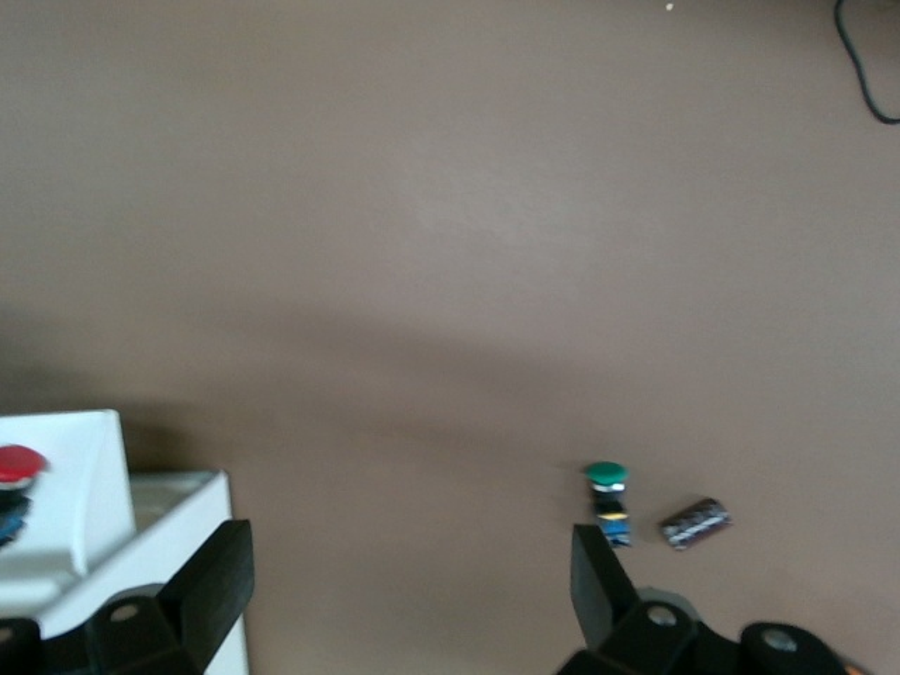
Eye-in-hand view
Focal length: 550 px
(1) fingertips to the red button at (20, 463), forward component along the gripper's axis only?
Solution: The along-axis distance from the fingertips to the red button at (20, 463) works out to 257 mm.
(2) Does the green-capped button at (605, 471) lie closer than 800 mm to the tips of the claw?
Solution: yes
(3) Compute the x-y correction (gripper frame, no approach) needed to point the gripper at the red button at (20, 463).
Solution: To center the red button at (20, 463) on the tool axis, the gripper moves 328 mm left and 67 mm down.
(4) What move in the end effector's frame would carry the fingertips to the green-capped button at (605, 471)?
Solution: The TCP reaches the green-capped button at (605, 471) after a tool-frame translation of 165 mm right, 114 mm down and 363 mm forward.
